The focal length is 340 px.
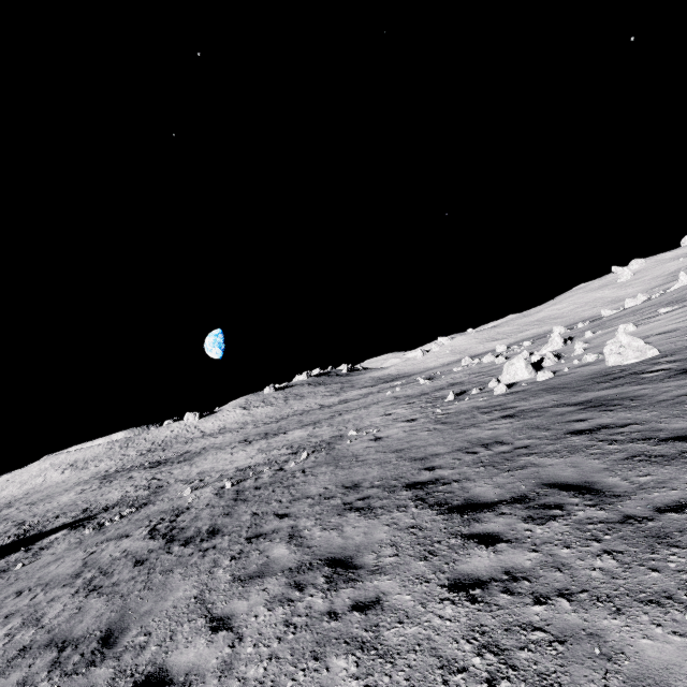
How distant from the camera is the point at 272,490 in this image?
500 inches

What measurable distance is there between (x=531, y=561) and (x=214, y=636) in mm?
4432

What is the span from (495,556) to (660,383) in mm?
9049

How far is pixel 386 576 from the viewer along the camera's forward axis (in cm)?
491

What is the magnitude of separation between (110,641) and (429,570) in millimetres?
5423

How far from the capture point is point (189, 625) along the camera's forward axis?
5344mm

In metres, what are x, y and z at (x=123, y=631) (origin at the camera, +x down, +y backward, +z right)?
(4.89, -5.83, -3.72)

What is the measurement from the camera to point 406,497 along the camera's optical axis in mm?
7668

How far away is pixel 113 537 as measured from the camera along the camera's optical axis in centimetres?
1392

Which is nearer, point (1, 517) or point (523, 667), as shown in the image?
point (523, 667)

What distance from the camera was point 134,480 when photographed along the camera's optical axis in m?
33.8

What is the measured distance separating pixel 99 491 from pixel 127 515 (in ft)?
66.4

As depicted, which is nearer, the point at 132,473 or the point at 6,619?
the point at 6,619

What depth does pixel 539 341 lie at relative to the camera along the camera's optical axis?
40.2m

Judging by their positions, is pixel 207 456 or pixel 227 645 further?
pixel 207 456

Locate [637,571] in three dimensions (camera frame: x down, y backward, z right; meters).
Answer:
(2.37, -3.57, 3.05)

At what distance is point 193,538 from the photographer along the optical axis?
9.91 meters

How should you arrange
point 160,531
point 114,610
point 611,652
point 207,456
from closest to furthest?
1. point 611,652
2. point 114,610
3. point 160,531
4. point 207,456

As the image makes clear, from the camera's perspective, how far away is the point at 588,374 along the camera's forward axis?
47.9 feet

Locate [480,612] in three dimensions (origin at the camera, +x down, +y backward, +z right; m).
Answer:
(2.90, -3.71, 1.48)

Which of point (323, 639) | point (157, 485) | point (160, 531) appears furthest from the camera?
point (157, 485)

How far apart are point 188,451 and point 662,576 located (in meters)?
53.4

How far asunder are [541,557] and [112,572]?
1062cm
